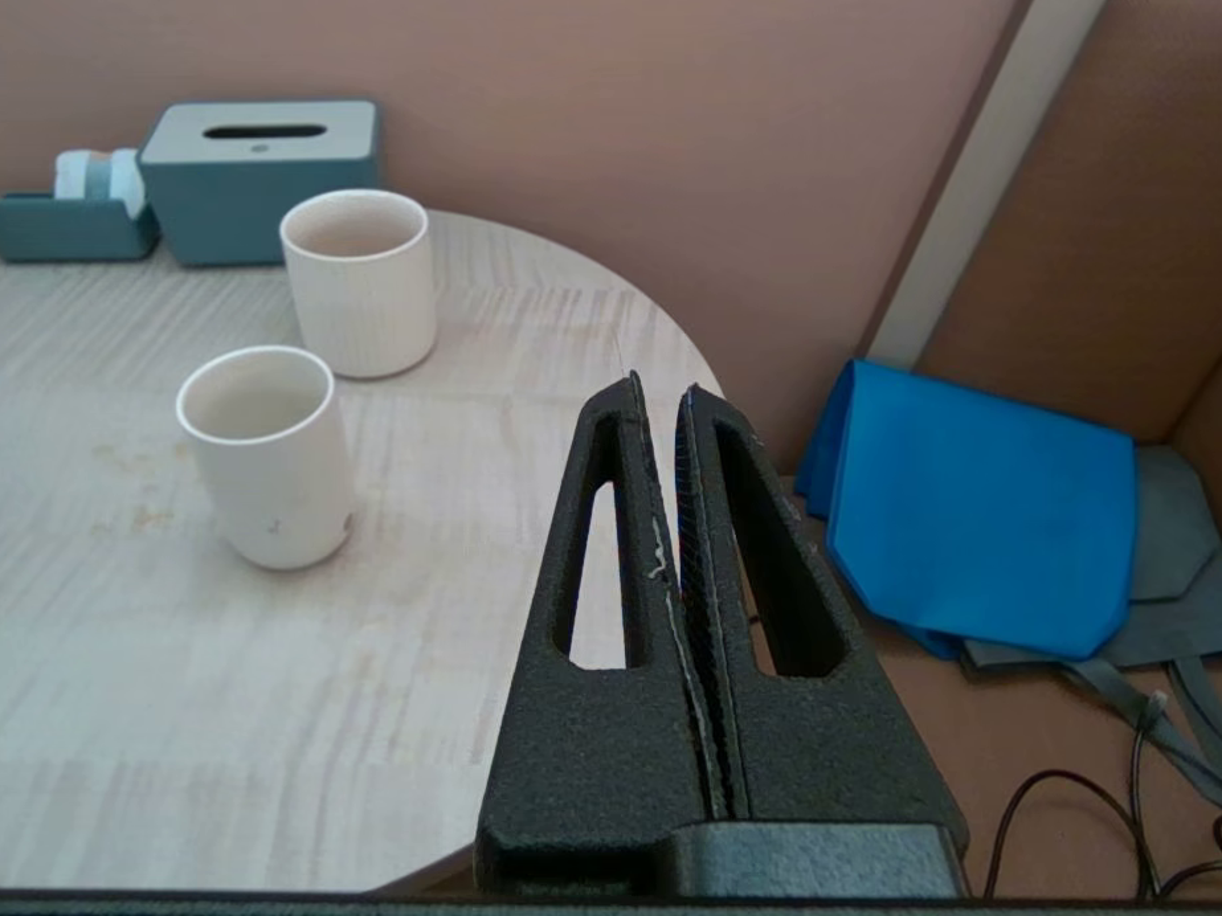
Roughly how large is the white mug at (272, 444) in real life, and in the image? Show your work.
True span: about 11.4 cm
Opposite edges: (237, 349), (316, 560)
Span in the image = sqrt((316 - 237)^2 + (560 - 349)^2) = 225 px
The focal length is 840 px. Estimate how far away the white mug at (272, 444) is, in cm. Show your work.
Depth = focal length * true span / span in the image = 840 * 11.4 / 225 = 42.6 cm
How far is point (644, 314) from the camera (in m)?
0.640
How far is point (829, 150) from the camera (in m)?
0.743
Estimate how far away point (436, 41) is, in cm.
66.6
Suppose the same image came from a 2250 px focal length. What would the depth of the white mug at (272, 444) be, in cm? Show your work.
Depth = focal length * true span / span in the image = 2250 * 11.4 / 225 = 114.0 cm
